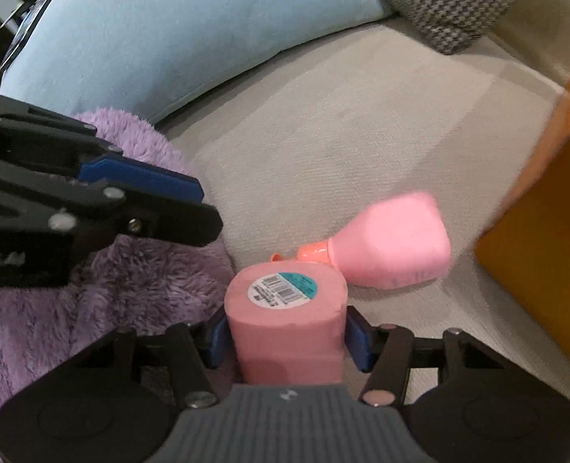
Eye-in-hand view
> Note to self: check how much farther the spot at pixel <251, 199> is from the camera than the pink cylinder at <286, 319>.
about 3.2 in
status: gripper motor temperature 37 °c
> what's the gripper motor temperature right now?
37 °c
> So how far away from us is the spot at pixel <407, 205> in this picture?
about 5.0 in
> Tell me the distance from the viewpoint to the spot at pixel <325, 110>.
about 7.1 in
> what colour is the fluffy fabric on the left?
it's a dusty purple.
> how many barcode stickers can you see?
just one
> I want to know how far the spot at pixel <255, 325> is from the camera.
about 3.8 in
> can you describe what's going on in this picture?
a black gripper is reaching towards some pink objects on a beige fabric surface, and one of them has a barcode sticker on it. there's fluffy purple fabric on the left, a light blue cushion-like thing at the top and an orange-brown object on the right.
